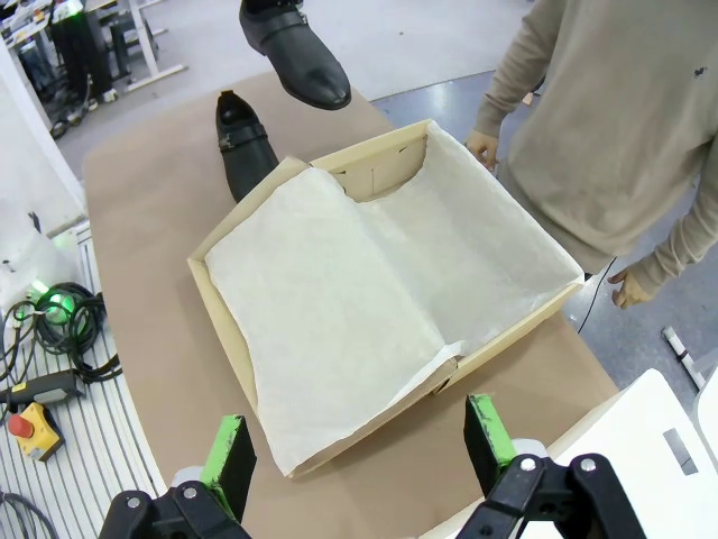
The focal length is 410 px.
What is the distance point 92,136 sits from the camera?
2.183 m

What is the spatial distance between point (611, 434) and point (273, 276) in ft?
1.552

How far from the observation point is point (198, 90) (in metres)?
2.393

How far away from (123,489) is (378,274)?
0.547 metres

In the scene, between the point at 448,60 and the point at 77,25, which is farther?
the point at 448,60

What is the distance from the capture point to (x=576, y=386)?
505 millimetres

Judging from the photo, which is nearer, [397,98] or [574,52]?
[574,52]

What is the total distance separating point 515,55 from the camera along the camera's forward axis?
67.5 cm

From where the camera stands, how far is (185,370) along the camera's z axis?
0.510 metres

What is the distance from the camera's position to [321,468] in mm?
456

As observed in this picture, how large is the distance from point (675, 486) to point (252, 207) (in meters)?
0.678

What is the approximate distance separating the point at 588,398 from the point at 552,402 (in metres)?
0.060

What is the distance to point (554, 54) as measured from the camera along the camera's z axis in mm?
579

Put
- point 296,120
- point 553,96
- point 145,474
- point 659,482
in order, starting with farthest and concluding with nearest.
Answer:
1. point 296,120
2. point 553,96
3. point 145,474
4. point 659,482

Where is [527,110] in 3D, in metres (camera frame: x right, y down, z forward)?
(1.115, -1.118, 2.389)

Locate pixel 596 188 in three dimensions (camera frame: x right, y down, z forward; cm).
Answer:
(39.9, -15.3, 59.6)

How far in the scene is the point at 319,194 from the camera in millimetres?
511

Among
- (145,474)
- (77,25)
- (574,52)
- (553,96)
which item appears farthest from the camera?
(77,25)

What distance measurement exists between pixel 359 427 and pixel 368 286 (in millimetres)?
154

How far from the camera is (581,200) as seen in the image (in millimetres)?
636

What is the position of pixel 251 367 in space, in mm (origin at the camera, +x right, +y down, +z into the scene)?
(-137, 112, 495)

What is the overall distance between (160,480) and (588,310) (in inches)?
64.05

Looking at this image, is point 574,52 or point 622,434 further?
point 574,52
